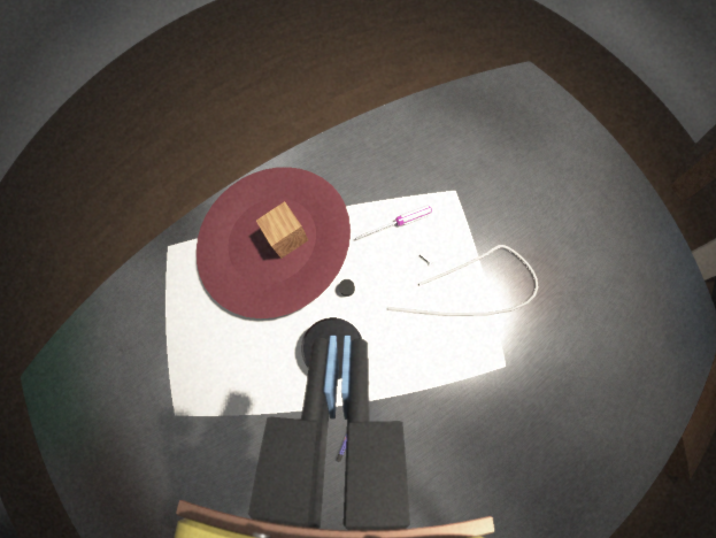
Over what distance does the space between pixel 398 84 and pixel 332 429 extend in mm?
1708

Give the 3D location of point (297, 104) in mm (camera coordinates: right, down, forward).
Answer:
(-340, -920, 1397)

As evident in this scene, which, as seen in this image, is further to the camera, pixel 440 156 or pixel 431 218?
pixel 440 156

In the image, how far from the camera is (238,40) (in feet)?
5.714

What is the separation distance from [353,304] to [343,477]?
264mm

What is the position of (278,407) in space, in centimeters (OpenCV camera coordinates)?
(-11.6, 20.2, 37.5)

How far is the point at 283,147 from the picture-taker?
1.294 meters

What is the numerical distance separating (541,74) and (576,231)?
0.568 m

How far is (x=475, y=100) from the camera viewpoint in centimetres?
55.4

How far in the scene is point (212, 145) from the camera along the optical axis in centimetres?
133.4

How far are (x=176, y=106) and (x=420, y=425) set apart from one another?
222.5 centimetres

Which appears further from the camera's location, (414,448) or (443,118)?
(443,118)

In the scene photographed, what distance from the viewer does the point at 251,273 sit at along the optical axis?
43.5 centimetres

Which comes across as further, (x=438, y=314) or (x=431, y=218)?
(x=431, y=218)

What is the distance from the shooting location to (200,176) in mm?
1269

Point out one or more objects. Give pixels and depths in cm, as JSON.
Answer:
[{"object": "cap", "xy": [347, 287], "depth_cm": 41.1}, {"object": "screwdriver", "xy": [405, 218], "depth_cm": 44.1}, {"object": "plate", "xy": [249, 256], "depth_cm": 44.3}, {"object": "cube", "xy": [282, 230], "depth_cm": 39.8}]

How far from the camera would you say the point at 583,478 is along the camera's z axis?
303 millimetres

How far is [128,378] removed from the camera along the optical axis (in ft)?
1.263
